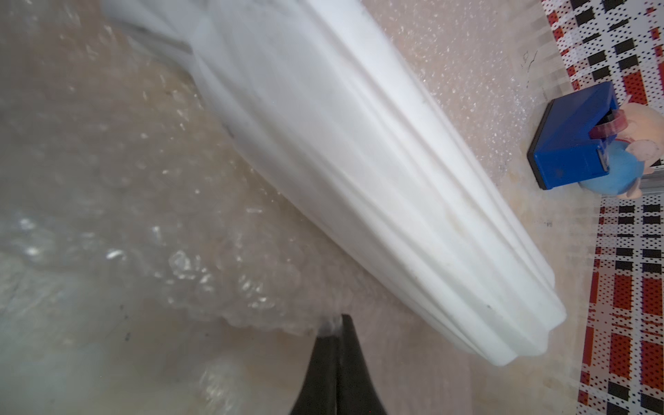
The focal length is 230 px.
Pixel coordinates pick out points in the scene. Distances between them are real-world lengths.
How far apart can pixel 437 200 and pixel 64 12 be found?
0.162 meters

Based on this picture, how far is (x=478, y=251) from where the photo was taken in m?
0.106

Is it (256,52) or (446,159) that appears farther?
(446,159)

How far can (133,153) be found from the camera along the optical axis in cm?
9.5

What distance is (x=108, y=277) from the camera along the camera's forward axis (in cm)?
9.5

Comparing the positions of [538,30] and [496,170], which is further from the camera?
[538,30]

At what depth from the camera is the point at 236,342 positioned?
0.391 ft

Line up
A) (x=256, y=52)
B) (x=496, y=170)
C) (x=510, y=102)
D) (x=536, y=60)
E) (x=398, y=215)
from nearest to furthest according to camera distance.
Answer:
1. (x=256, y=52)
2. (x=398, y=215)
3. (x=496, y=170)
4. (x=510, y=102)
5. (x=536, y=60)

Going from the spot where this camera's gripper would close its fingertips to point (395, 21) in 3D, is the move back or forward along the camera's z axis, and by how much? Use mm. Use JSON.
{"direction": "forward", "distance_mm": 111}

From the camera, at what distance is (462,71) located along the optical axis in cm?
25.6

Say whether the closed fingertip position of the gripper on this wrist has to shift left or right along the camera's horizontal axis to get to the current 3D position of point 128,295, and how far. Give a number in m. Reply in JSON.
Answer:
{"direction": "left", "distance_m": 0.088}

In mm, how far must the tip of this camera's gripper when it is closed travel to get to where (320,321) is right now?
49

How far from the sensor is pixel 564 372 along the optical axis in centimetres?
34.7

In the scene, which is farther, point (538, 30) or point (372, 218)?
point (538, 30)

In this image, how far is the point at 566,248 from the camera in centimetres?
38.5

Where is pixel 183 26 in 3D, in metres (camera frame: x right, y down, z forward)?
(-0.047, -0.052, 0.073)

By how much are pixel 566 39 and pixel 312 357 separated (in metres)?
0.697

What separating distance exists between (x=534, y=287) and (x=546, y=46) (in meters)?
0.502

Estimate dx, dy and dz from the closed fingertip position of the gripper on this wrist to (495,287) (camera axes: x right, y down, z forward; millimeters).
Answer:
(79, -13, 19)

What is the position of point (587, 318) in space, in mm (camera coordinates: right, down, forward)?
(489, 206, 446)

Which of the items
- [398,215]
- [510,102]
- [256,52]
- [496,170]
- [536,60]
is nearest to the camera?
[256,52]

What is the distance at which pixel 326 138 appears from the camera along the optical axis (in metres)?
0.080

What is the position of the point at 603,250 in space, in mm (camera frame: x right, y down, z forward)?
(577, 93, 494)

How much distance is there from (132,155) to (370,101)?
3.84 inches

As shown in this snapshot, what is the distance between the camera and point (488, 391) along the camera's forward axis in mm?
232

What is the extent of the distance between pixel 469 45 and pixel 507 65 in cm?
9.2

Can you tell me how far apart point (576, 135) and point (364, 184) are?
374 mm
